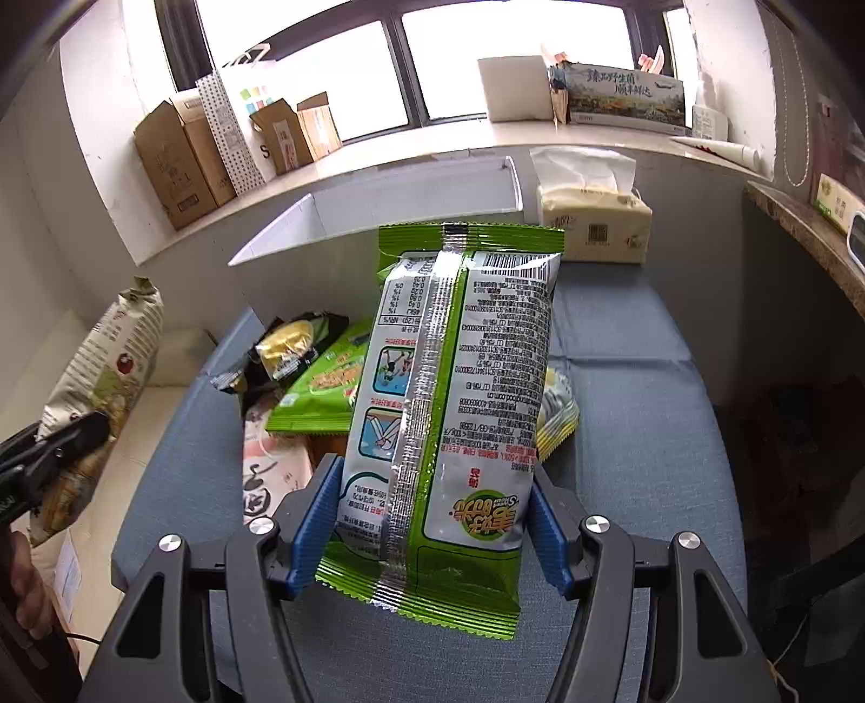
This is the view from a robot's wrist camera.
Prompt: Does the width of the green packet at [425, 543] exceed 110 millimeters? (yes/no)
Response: No.

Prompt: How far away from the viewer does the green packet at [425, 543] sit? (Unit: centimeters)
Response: 9.2 centimeters.

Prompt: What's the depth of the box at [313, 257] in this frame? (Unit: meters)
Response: 0.266 meters.

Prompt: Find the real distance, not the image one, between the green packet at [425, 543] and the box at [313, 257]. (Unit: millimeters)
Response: 251 millimeters.

